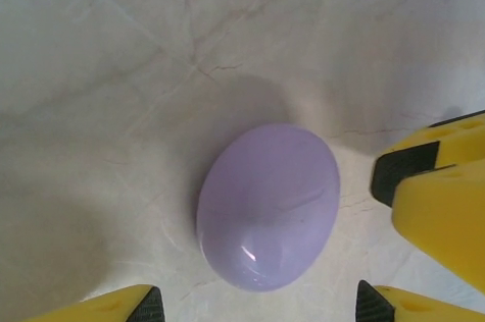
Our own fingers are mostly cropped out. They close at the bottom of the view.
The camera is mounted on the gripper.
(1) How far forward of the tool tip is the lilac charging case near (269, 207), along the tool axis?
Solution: Projected onto the approach axis, the distance from the fingertips to the lilac charging case near (269, 207) comes to 0.7 inches.
